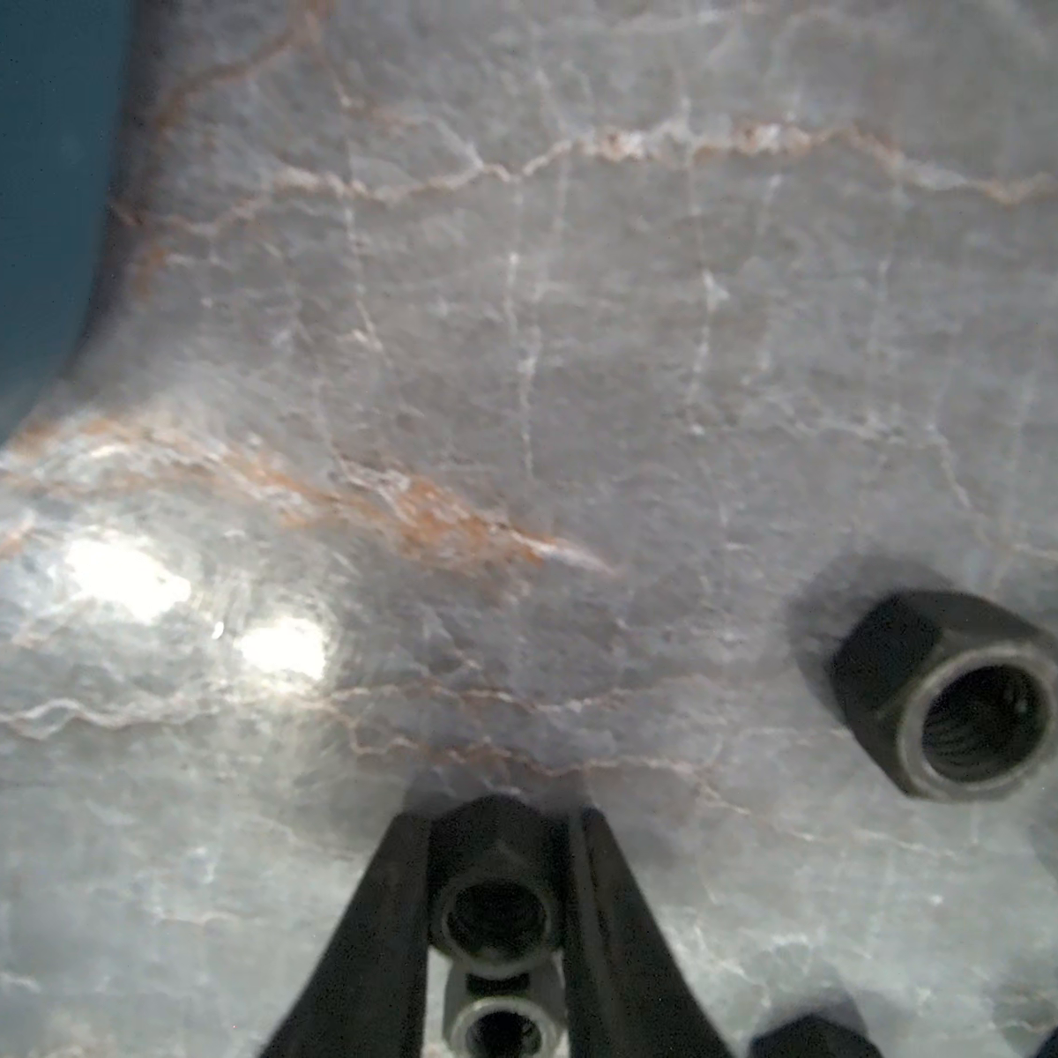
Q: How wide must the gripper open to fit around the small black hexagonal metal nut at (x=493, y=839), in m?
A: 0.018 m
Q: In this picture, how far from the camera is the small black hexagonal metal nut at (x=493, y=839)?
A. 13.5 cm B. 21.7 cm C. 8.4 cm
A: C.
